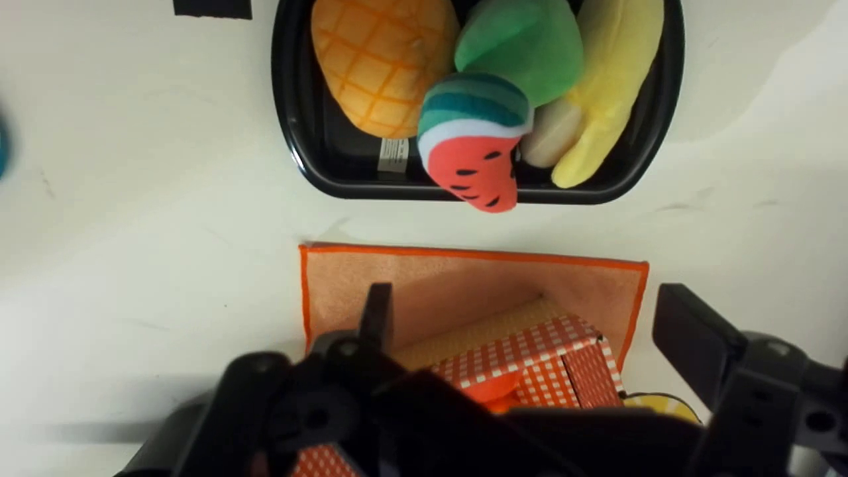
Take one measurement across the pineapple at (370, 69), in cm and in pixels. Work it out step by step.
Actual size ≈ 7.4 cm
Edges: (321, 69), (452, 69)
Apparent size = 452 - 321 = 131 px
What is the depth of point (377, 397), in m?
0.094
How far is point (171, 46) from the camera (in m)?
0.322
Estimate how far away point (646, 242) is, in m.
0.382
